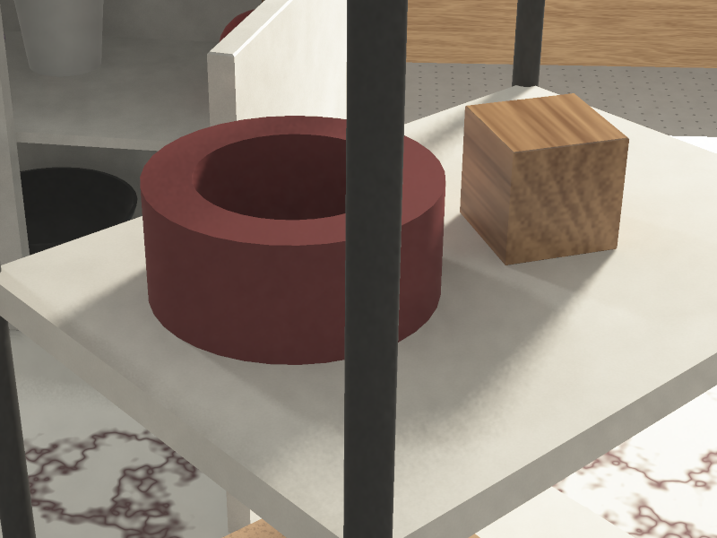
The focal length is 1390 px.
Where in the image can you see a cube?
(542, 177)

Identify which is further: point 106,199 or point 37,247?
point 106,199

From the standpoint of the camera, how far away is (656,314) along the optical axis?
52.7 centimetres

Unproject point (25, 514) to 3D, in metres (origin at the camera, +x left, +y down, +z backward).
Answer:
(0.145, 0.107, -0.604)

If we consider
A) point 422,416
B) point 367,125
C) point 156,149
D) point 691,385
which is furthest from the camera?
point 156,149

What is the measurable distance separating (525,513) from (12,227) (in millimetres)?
408

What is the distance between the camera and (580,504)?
81.3cm

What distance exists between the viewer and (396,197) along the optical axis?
342 millimetres

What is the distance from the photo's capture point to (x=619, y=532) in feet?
2.597

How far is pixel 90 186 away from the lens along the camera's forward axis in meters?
1.152

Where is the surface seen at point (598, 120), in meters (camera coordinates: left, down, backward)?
(-0.097, -0.060, -0.564)

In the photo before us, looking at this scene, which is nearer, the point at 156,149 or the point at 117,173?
the point at 156,149

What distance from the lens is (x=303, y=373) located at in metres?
0.489

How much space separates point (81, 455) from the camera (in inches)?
34.50

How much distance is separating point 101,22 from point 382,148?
749 mm

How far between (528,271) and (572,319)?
0.130 ft

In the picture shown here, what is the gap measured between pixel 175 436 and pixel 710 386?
0.196 metres

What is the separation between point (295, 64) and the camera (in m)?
0.761
